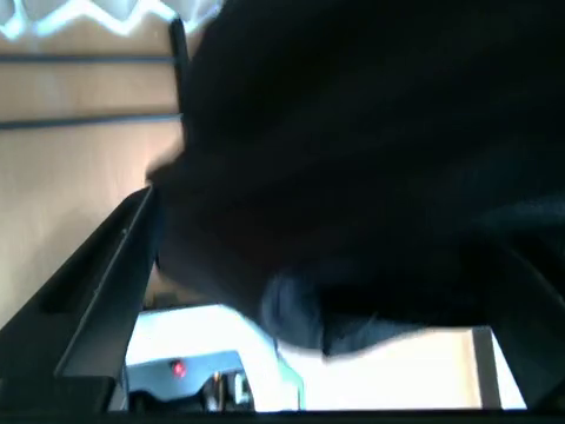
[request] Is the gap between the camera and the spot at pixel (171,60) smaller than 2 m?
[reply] yep
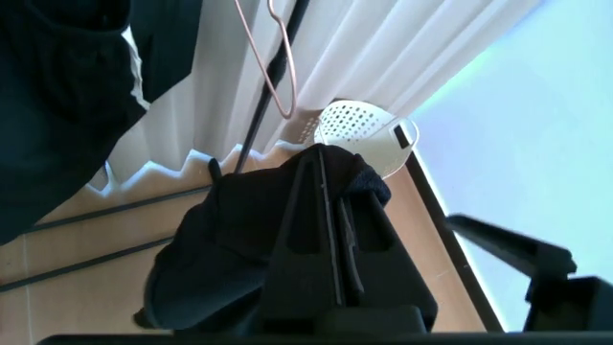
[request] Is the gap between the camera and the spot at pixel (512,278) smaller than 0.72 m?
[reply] nope
